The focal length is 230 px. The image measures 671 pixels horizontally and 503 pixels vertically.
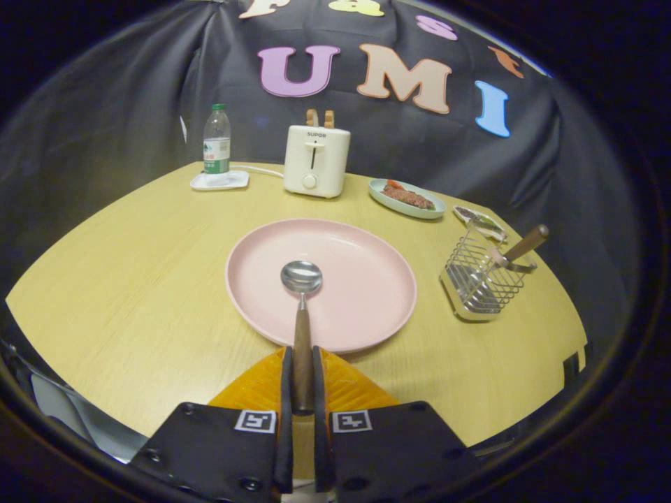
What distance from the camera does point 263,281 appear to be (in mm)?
235

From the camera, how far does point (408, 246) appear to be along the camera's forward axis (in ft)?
1.243

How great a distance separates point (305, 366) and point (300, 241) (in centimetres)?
21.5

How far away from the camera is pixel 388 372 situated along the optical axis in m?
0.172

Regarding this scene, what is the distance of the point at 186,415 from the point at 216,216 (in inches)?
14.36

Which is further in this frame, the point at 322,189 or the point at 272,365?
the point at 322,189

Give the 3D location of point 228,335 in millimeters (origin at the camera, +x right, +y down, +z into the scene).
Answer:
(-94, 87, 176)

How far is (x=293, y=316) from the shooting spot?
204 millimetres

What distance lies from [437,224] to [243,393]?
1.746 feet

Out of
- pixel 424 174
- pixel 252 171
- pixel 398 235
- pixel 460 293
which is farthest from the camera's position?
pixel 424 174

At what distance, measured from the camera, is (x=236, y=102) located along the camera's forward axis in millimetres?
622

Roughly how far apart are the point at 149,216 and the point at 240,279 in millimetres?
277

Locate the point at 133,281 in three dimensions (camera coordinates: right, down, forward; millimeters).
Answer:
(-238, 39, 192)

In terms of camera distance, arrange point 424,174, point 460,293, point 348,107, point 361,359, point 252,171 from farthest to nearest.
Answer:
point 424,174 → point 348,107 → point 252,171 → point 460,293 → point 361,359

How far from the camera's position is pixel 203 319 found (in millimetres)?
183

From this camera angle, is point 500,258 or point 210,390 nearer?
point 210,390

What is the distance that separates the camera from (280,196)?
462 mm

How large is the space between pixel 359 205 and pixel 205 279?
368 mm

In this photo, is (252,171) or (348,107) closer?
(252,171)

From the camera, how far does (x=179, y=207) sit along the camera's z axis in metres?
0.358

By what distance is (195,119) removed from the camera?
64.0 cm

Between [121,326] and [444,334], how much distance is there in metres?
0.347

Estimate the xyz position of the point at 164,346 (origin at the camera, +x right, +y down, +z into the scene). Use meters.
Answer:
(-0.149, 0.097, 0.143)
